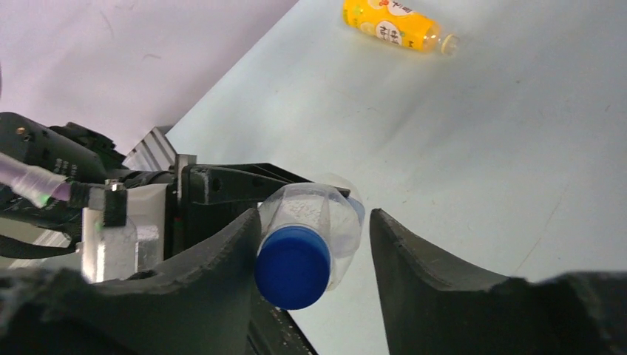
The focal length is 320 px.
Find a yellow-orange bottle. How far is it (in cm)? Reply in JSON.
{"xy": [384, 18], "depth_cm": 51.7}
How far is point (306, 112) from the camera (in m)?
0.577
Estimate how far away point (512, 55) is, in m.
0.463
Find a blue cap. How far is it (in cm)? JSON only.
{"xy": [293, 268], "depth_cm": 11.4}
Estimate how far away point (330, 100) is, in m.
0.566
